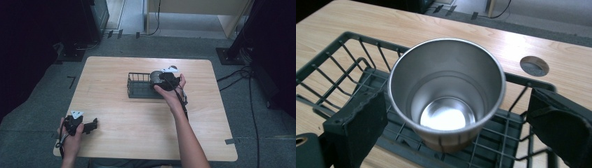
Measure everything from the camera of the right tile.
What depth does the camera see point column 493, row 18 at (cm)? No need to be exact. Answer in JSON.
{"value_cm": 152}

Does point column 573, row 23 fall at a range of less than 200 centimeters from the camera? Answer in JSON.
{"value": true}

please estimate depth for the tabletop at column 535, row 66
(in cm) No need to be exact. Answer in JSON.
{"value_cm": 29}

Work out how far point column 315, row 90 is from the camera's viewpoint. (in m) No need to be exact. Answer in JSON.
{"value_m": 0.26}

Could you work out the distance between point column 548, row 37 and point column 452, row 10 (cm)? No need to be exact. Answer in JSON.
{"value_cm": 95}

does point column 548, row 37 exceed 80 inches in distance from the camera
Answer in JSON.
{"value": false}

